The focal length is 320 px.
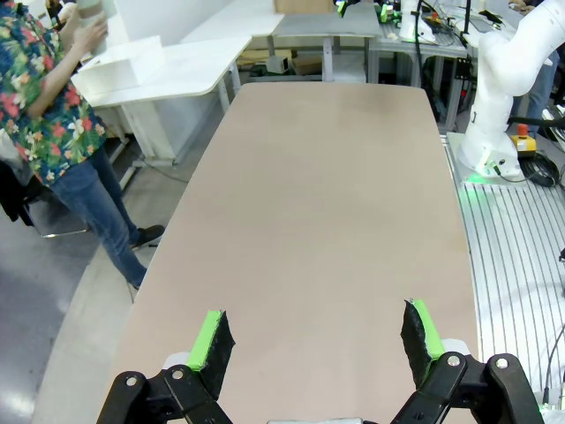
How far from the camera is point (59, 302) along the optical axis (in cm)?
160.7

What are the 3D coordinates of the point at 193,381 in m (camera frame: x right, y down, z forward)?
(-0.027, 0.049, 0.086)

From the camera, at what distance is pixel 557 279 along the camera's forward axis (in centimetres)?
59.0

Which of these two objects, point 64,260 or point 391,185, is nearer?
point 391,185

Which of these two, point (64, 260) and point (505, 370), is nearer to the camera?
point (505, 370)

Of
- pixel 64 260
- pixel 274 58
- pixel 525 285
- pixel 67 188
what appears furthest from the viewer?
pixel 274 58

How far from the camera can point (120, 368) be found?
45.8 cm

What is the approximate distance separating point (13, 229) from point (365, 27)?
124.68 inches

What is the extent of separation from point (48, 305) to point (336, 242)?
195.7cm

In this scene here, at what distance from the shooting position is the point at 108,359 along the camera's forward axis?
1.367 m

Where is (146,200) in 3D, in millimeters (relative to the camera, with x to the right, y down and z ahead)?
(-952, -120, 2086)

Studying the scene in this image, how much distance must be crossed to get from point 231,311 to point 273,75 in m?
2.380

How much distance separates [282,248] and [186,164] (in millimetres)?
1895

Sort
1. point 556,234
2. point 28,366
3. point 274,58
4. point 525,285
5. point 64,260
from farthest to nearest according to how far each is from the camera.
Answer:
point 274,58, point 64,260, point 28,366, point 556,234, point 525,285

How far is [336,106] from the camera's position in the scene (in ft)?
2.901

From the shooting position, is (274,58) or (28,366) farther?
(274,58)

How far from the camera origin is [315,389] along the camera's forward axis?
41.9 cm

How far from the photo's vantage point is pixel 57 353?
1.378m

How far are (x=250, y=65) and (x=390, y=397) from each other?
8.973 feet

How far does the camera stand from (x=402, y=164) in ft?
2.294

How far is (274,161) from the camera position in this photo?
0.751 meters

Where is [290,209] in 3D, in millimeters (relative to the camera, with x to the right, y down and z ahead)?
(12, -17, 647)

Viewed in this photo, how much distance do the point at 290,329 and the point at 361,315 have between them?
11.6cm
